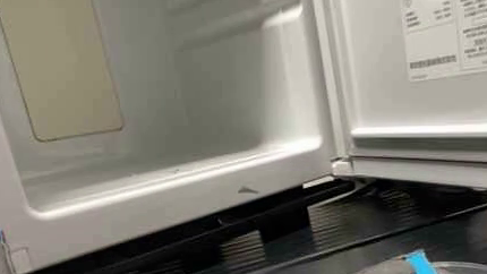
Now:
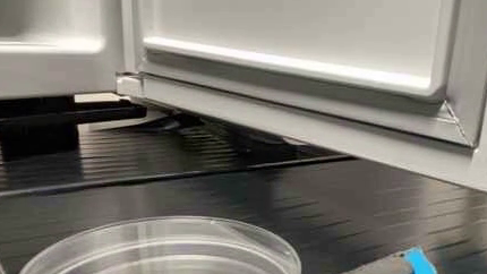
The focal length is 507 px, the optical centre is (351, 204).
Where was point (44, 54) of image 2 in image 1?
[281, 158]
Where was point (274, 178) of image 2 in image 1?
[470, 223]
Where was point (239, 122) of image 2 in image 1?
[438, 183]
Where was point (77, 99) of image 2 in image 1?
[305, 186]
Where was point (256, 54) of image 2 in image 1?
[446, 127]
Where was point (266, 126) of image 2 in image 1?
[462, 182]
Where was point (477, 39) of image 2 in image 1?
out of view
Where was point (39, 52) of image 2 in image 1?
[278, 158]
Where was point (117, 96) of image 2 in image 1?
[332, 177]
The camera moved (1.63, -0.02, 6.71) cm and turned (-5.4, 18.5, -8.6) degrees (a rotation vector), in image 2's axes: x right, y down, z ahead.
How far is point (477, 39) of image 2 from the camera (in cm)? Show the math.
In image 1: out of view, so can't triangulate
Depth by eye ≈ 21.8 cm
